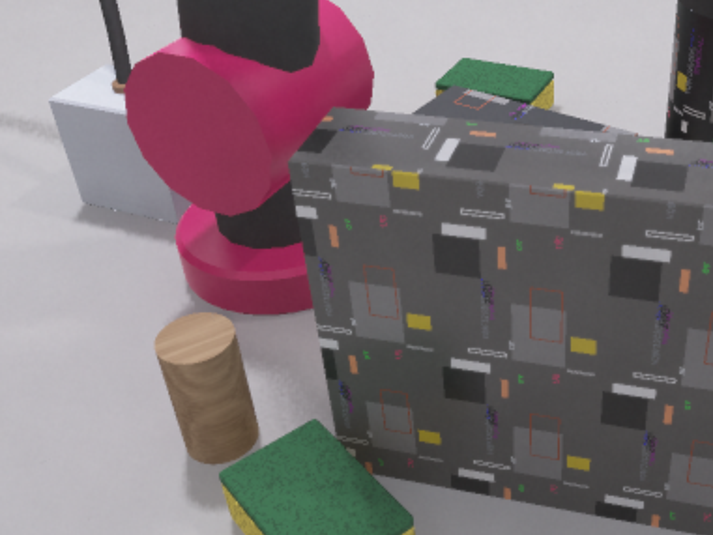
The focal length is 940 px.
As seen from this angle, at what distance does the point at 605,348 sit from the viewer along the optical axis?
39.2cm

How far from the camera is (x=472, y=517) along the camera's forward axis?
467 millimetres

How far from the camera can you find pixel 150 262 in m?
0.681

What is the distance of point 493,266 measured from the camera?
388mm

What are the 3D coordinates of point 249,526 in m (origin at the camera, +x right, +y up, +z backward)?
(-0.050, -0.124, -0.458)

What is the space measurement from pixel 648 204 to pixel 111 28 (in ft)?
1.550

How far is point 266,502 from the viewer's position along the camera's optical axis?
45.0 centimetres

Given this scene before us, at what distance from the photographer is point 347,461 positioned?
46.4cm

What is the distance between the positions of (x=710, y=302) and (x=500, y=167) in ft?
0.326

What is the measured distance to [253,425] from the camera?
0.523 meters

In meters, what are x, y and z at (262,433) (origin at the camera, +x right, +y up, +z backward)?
(-0.051, -0.092, -0.533)

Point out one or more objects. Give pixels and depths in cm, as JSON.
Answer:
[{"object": "sponge", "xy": [320, 520], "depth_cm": 43.7}, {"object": "cylinder", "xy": [208, 386], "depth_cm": 48.6}, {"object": "box", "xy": [691, 328], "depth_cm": 36.9}]

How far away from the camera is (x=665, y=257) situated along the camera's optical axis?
13.95 inches
